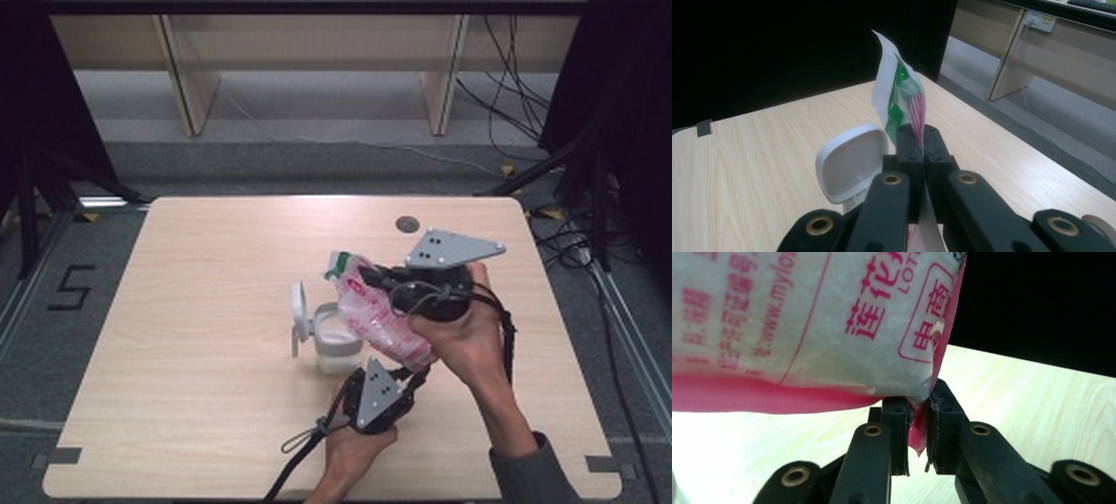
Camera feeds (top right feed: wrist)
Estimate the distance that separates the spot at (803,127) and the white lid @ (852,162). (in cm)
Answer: 28.8
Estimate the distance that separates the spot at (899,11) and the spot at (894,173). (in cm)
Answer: 111.0
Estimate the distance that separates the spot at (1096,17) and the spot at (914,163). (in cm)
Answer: 117.1
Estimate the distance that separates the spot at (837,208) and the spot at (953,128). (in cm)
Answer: 29.8
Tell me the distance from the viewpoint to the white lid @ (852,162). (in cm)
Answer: 21.8
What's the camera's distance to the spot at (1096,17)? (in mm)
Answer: 860
